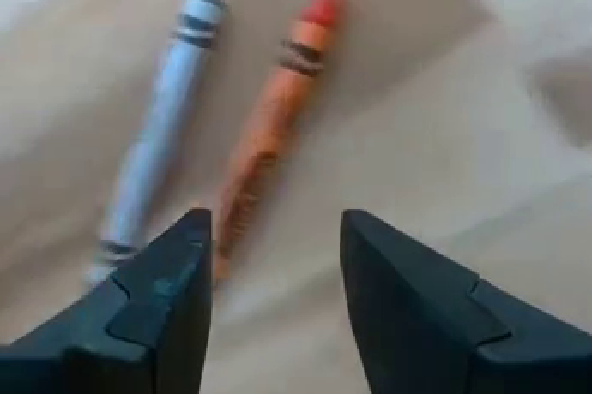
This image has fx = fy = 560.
Q1. To get the tool pointing straight at the grey crayon located at x=158, y=122, which way do I go and by how much? Report lengths in inches. (Use "N/A" if it's out of view.)
A1. Left by 1.2 inches / up by 0.4 inches

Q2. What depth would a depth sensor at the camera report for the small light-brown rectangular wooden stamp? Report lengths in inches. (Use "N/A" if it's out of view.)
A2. N/A

